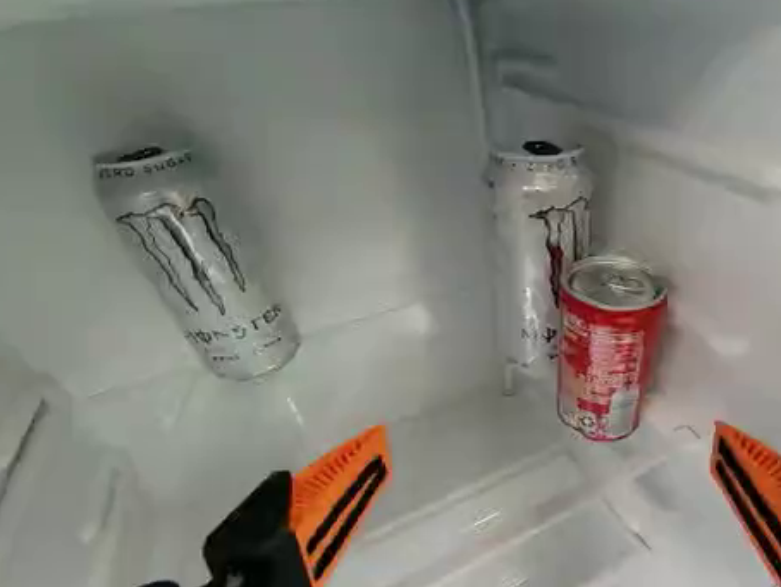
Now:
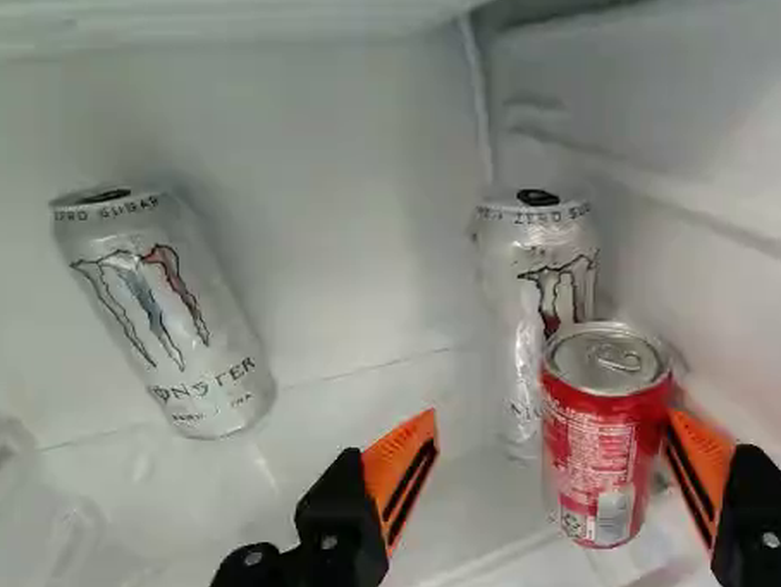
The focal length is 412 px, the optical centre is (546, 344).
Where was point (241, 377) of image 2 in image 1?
[273, 322]
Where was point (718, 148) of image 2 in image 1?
[689, 105]
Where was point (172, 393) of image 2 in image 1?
[214, 335]
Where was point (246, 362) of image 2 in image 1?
[275, 308]
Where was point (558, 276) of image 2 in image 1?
[562, 215]
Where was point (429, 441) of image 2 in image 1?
moved
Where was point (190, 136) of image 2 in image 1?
[204, 95]
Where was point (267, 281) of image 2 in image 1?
[282, 233]
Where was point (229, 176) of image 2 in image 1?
[243, 133]
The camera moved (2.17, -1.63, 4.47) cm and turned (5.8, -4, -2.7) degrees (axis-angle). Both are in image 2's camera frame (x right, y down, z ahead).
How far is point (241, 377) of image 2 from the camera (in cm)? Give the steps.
In image 1: (273, 322)
Lens distortion: small
Corrected for the turn = (273, 322) rotated by (-5.8, 4, 2.7) degrees = (313, 352)
Parallax in x = 313 - 241 = 72 px
Pixels from centre = 313 - 546 = -233 px
Depth = (focal length · move right - pixels from centre · move ahead) / parallax = (412 · 2.17 - (-233) · 4.47) / 72 = (894.04 - (-1041.51)) / 72 = 1935.55 / 72 = 26.9 cm
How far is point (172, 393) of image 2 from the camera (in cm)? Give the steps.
In image 1: (214, 335)
Lens distortion: small
Corrected for the turn = (214, 335) rotated by (-5.8, 4, 2.7) degrees = (258, 362)
Parallax in x = 258 - 172 = 86 px
Pixels from centre = 258 - 546 = -288 px
Depth = (focal length · move right - pixels from centre · move ahead) / parallax = (412 · 2.17 - (-288) · 4.47) / 86 = (894.04 - (-1287.36)) / 86 = 2181.4 / 86 = 25.4 cm
